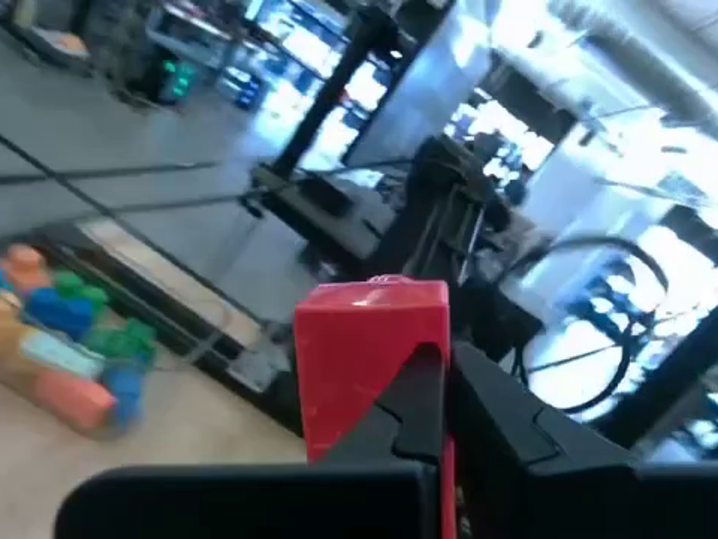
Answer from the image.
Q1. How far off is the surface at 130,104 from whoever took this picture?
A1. The depth is 4.166 meters.

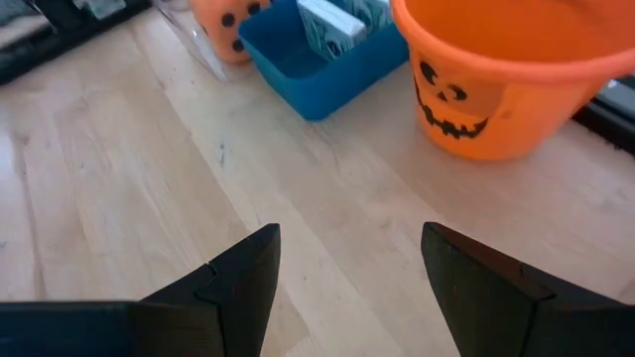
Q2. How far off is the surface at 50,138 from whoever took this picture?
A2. The depth is 0.404 meters.

